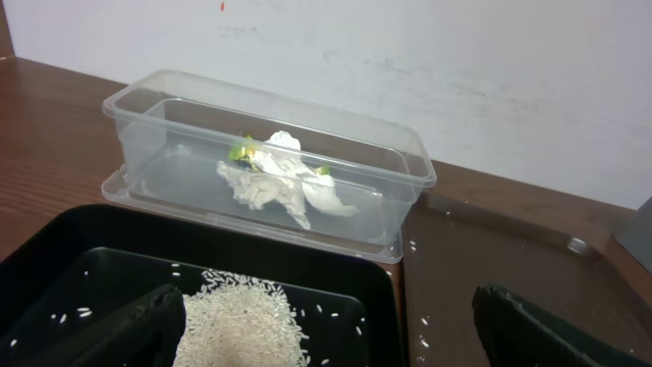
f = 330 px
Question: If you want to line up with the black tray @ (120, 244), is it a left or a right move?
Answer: Left

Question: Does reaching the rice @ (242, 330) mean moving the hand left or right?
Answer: Left

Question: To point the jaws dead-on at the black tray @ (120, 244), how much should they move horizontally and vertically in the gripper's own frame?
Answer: 179 mm to the left and 99 mm down

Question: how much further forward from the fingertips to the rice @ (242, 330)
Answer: 101 mm

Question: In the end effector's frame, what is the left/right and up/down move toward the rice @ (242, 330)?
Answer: 63 mm to the left and 133 mm down

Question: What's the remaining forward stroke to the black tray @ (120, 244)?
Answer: 161 mm

